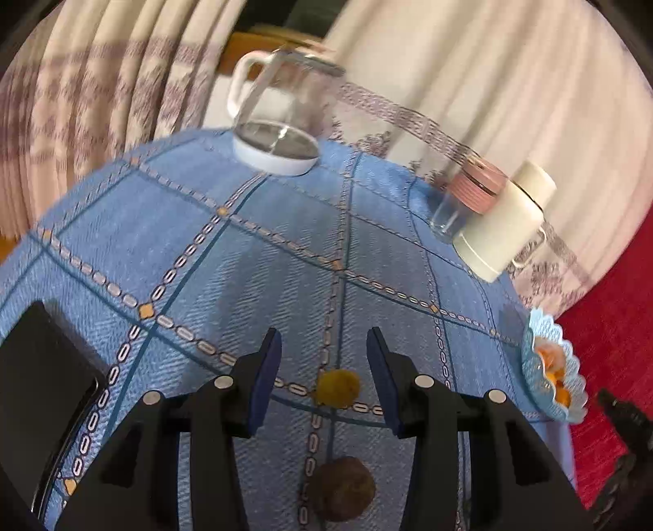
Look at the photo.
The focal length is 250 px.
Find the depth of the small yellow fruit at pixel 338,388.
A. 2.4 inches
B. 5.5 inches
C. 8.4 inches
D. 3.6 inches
B
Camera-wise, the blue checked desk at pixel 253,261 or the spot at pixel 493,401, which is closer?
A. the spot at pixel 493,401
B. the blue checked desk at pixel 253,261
A
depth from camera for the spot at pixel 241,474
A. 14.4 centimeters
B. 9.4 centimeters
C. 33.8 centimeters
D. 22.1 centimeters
B
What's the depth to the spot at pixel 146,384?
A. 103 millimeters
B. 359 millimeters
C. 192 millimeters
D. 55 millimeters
A
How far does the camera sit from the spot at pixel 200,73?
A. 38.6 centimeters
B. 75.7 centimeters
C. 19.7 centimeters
A
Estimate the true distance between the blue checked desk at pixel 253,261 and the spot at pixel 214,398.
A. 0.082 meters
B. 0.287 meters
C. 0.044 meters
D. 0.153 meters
D
